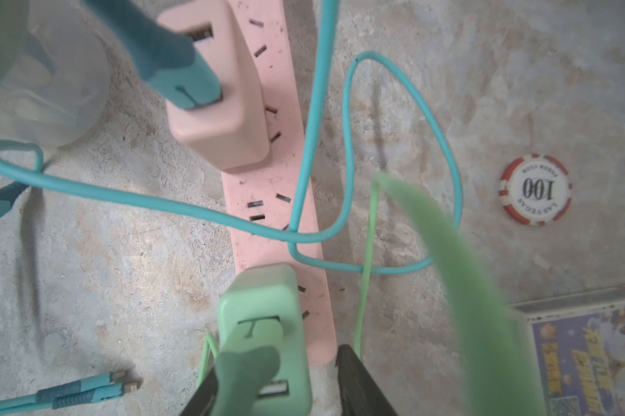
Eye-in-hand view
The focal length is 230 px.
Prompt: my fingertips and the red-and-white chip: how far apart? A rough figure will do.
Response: approx. 7 inches

